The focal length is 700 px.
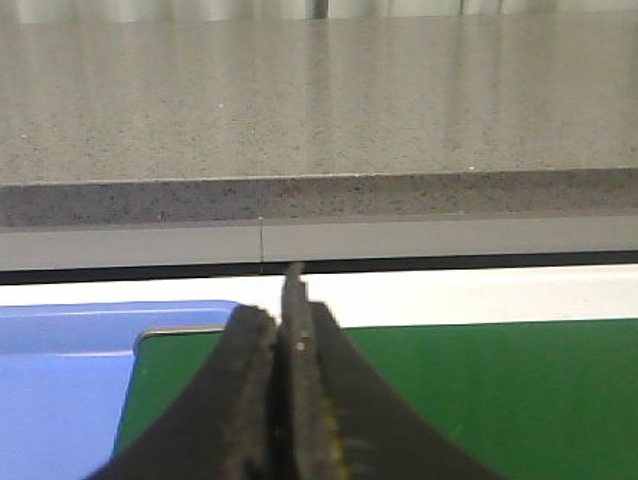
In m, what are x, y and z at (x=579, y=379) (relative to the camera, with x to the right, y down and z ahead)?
(0.144, 0.077, 0.410)

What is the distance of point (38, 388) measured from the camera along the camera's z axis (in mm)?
489

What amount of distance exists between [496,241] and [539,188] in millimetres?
61

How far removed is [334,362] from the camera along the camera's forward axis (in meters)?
0.10

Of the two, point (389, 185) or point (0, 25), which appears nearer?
point (389, 185)

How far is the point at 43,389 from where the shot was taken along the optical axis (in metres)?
0.49

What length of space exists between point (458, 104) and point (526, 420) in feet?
1.44

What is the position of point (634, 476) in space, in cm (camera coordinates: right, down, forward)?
(14.7, 10.9, 35.1)

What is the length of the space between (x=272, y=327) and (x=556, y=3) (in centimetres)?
124.3

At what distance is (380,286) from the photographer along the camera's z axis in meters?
0.62

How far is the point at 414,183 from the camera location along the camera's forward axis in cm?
59.8

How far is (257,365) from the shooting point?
9.6cm

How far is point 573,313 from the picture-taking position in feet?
1.92

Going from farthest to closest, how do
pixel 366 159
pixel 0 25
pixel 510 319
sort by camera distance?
pixel 0 25 > pixel 366 159 > pixel 510 319

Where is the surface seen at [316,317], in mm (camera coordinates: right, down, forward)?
(0, 12, 110)

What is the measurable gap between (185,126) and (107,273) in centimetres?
16.7

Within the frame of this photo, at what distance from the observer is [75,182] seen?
568 mm

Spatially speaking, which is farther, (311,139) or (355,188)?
(311,139)

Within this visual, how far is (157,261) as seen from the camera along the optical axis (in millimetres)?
616

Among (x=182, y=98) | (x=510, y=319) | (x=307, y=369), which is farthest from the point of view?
(x=182, y=98)

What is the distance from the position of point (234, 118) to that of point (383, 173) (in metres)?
0.19

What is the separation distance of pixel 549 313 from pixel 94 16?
0.86 meters

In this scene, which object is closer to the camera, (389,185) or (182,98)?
(389,185)
